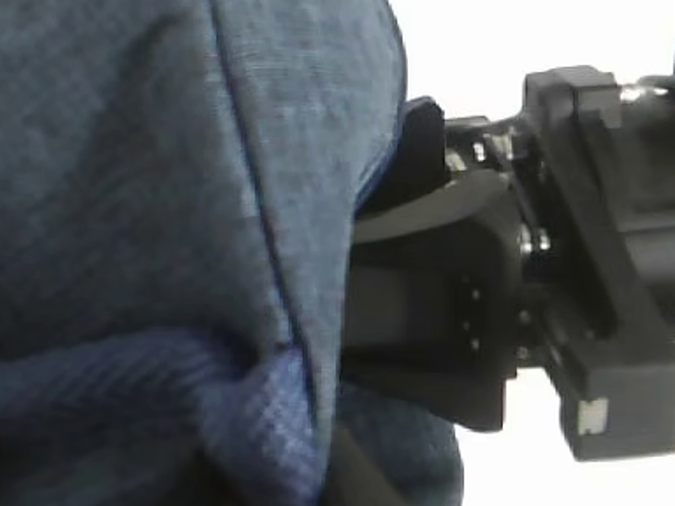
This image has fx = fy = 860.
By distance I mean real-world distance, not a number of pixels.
* **the point at <285, 417> distance from the point at <141, 438>:** 0.027 metres.
* **the point at <204, 341> ↔ the point at <317, 426> distance:** 0.017 metres.
* **depth reading for the point at <380, 494>:** 0.094 metres.
* **the point at <65, 315> depth value:** 0.112 metres.
* **estimated depth of the point at <141, 438>:** 0.108 metres.
